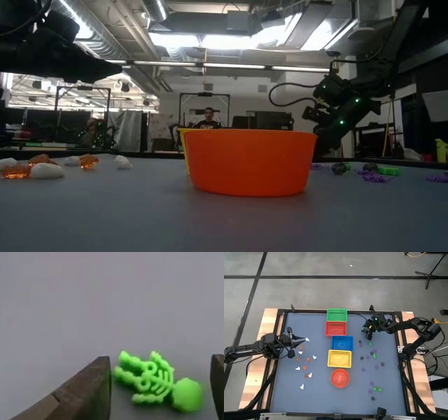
(1) Range to pixel column 48, row 315?
(1) 12.7 cm
(2) 6.9 cm
Solution: 1
(2) Is the grey table at pixel column 116, row 271 at less than 9.5 cm from the camera?
(1) Yes
(2) No
Solution: 2
(3) please estimate depth for the tiny green plastic skeleton at pixel column 155, row 382
(1) 10.8 cm
(2) 67.3 cm
(3) 19.9 cm
(4) 36.6 cm
Solution: 1
(4) quick check: pixel column 175, row 296 or pixel column 172, row 383 closer to cam?
(1) pixel column 172, row 383
(2) pixel column 175, row 296
Solution: 1
(5) I'm checking: pixel column 6, row 323 further than 6 cm from the camera?
(1) No
(2) Yes
Solution: 2
(6) How far into the scene is pixel column 2, row 271, counting from the camera?
(1) 13.4 cm
(2) 9.1 cm
Solution: 1
(7) How far is the tiny green plastic skeleton at pixel column 155, row 382 located from the grey table at pixel column 116, row 271?
(1) 1.3 cm
(2) 2.1 cm
(3) 3.5 cm
(4) 5.7 cm
Solution: 4
(8) Please determine how far apart pixel column 25, row 369 and pixel column 48, row 315 are.
(1) 2.5 cm
(2) 1.2 cm
Solution: 1
